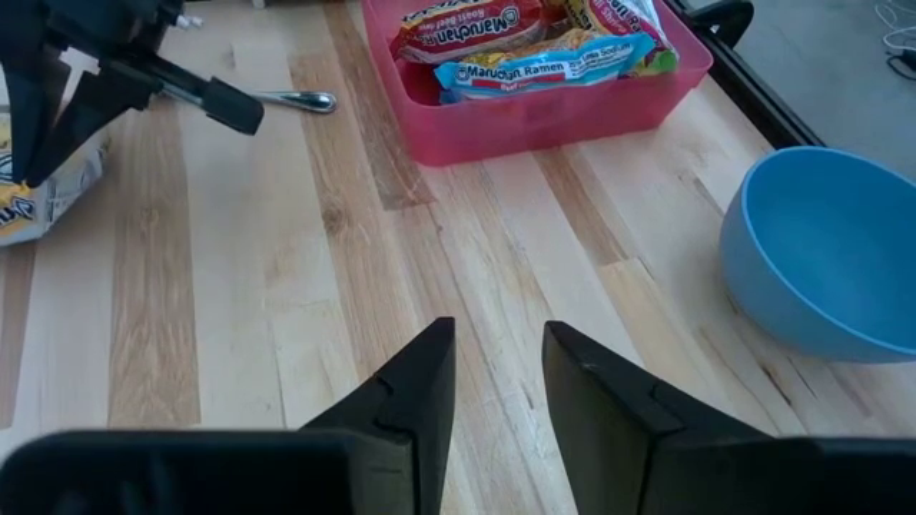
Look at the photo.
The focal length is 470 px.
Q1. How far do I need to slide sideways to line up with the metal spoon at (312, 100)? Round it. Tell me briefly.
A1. From here, 5 inches to the left.

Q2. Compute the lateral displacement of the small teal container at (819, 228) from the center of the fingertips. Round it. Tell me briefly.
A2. Maybe 10 inches to the right.

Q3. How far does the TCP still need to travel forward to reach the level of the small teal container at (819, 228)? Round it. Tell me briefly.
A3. Still 9 inches.

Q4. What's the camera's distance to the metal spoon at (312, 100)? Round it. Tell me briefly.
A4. That's 15 inches.

